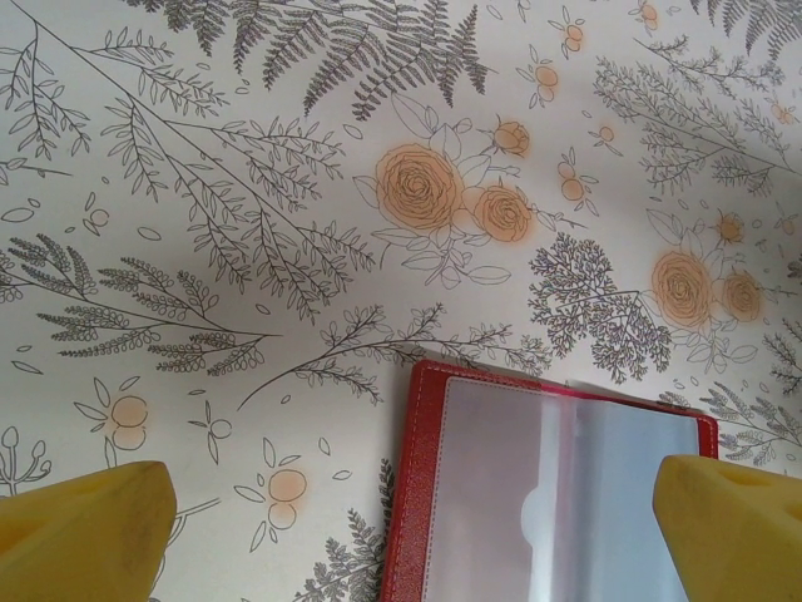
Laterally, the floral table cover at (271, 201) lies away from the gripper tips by 54 millimeters to the left.
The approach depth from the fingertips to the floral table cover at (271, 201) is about 117 millimeters.
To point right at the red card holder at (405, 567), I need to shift 2 millimeters to the left and 87 millimeters down.
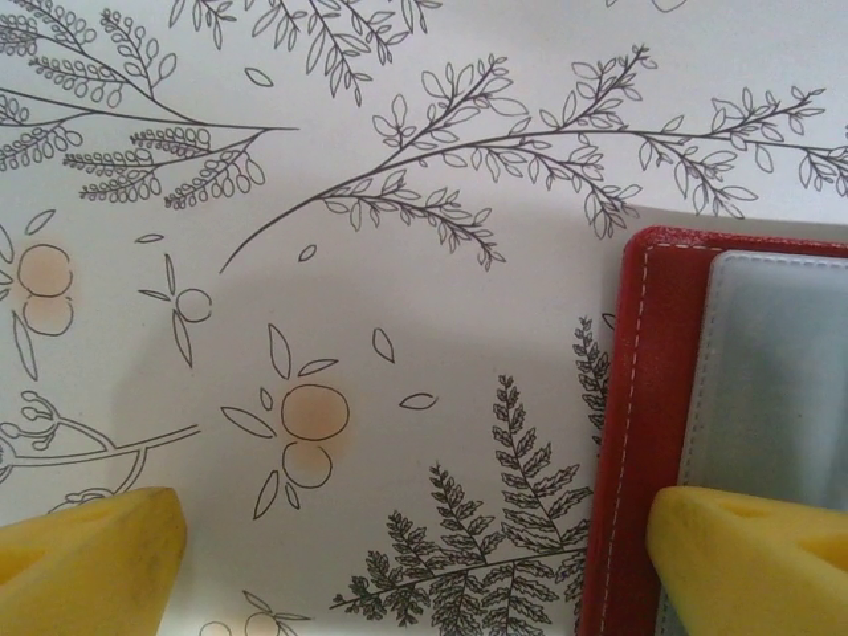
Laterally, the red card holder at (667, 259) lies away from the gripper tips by 38 millimeters to the right.
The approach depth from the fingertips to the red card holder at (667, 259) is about 13 millimeters.
